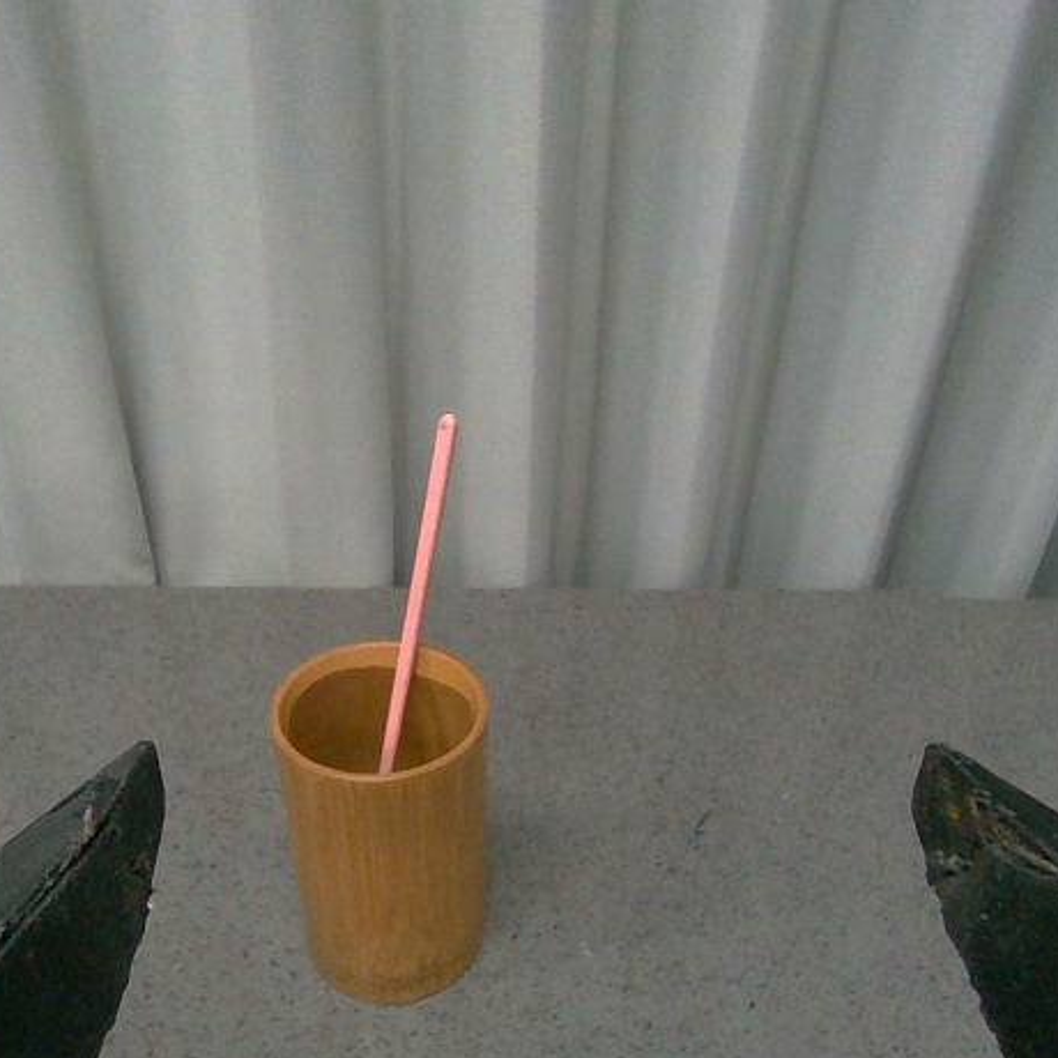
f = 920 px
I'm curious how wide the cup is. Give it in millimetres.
74
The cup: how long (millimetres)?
147
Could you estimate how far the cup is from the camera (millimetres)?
329
